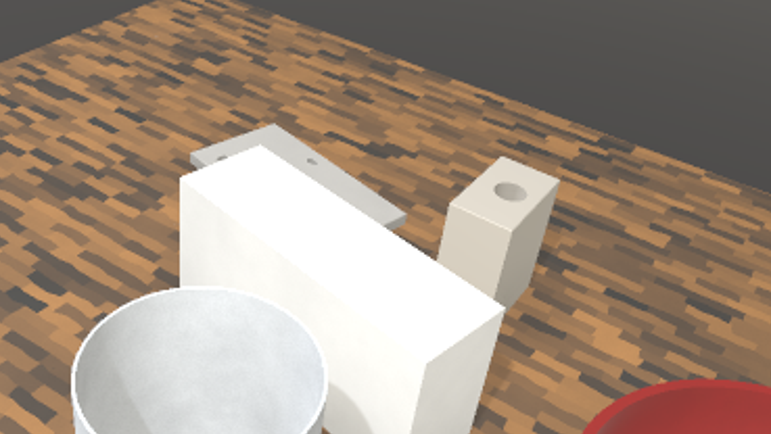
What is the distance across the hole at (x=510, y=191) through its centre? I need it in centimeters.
1.8

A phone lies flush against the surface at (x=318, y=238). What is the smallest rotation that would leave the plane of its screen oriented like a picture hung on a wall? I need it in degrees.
90

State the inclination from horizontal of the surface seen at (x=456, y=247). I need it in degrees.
90

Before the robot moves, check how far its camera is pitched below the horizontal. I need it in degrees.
35

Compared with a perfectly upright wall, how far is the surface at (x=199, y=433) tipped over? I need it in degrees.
0

